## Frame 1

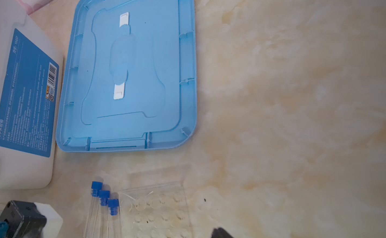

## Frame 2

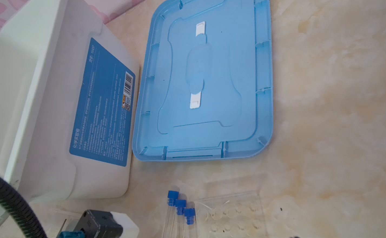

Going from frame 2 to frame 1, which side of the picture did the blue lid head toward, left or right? left
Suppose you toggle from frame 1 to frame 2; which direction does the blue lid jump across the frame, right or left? right
